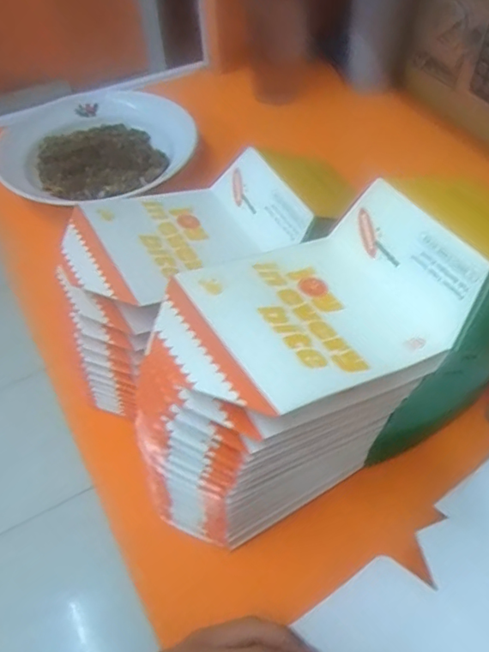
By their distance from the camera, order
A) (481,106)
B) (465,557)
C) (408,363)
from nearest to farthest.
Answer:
(408,363) → (465,557) → (481,106)

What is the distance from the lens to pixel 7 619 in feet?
3.717

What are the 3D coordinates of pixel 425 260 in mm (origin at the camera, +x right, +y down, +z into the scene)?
(98, -35, 286)

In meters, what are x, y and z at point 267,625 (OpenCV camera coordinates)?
(0.012, 0.161, 0.282)

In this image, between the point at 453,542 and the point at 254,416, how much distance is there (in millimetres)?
181

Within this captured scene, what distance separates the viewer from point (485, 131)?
589 millimetres

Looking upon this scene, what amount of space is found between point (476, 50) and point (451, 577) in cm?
52.2

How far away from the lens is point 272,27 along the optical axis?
631 millimetres

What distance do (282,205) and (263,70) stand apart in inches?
13.58

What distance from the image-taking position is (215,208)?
1.337 ft

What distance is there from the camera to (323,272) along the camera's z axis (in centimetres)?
31.4

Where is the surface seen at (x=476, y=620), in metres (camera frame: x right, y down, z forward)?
(0.135, 0.172, 0.304)

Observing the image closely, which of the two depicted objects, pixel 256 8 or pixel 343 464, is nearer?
pixel 343 464

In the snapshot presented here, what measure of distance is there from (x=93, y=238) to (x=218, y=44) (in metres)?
0.471

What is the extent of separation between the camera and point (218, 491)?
299mm

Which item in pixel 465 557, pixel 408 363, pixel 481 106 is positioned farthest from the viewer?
pixel 481 106

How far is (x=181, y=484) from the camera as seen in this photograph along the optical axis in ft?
1.054

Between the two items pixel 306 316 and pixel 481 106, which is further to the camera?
pixel 481 106

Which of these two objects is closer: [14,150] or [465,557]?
[465,557]

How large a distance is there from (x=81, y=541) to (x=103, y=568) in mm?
76

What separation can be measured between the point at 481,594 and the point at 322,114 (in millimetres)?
540

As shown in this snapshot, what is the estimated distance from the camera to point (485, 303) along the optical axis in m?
0.268

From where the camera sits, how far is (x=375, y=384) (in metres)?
0.262
